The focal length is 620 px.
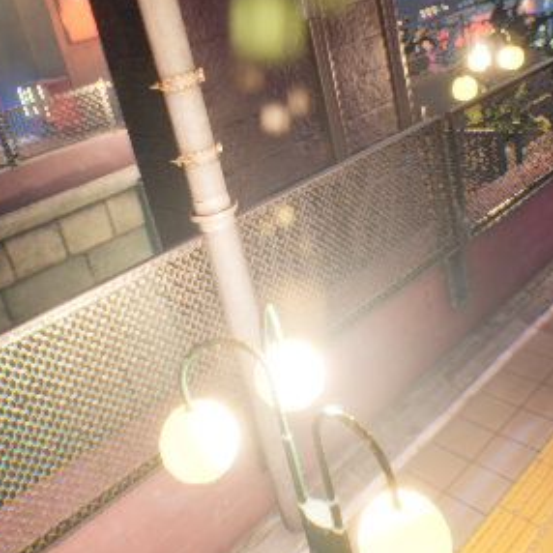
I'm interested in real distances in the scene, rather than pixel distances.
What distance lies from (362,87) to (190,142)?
379 centimetres

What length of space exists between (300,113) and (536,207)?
2701 mm

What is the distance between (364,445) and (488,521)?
1.08 metres

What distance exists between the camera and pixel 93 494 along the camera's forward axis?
3.60m

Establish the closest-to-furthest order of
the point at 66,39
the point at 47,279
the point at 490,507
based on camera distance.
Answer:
1. the point at 490,507
2. the point at 47,279
3. the point at 66,39

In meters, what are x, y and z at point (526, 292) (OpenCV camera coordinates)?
(2.57, 0.11, 6.44)

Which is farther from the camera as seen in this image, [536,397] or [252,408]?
[536,397]

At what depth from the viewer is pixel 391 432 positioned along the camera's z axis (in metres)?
5.18

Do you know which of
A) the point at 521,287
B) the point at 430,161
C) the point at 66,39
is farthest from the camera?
the point at 66,39

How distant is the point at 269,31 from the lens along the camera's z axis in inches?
222

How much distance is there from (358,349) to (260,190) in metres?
1.87

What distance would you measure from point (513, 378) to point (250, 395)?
255cm

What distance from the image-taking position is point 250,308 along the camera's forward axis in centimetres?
385

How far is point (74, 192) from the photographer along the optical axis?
13.9 metres

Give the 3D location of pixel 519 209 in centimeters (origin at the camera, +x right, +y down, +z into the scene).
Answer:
(248, -72, 627)

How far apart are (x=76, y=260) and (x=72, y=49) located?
411 inches

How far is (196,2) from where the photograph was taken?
5.10 meters

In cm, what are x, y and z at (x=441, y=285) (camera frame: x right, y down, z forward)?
(149, 3, 563)

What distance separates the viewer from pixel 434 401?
17.7ft

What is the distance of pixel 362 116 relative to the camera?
22.0ft

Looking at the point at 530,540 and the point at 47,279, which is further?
the point at 47,279

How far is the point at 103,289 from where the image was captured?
3342mm

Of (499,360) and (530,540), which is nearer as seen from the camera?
(530,540)
